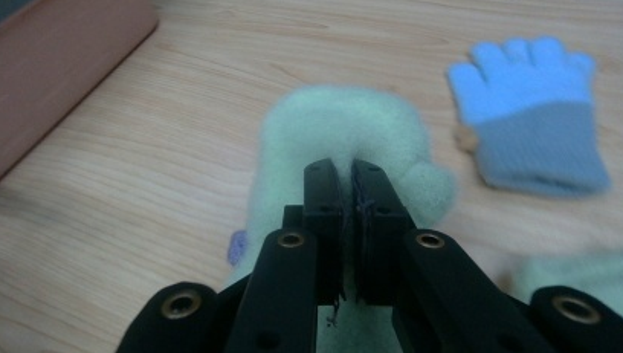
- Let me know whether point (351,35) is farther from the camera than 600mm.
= No
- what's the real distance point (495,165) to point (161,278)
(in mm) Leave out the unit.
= 183
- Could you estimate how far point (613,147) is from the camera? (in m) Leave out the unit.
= 0.188
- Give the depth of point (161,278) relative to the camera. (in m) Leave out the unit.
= 0.173
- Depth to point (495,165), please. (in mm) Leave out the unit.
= 170
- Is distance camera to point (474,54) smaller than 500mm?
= Yes
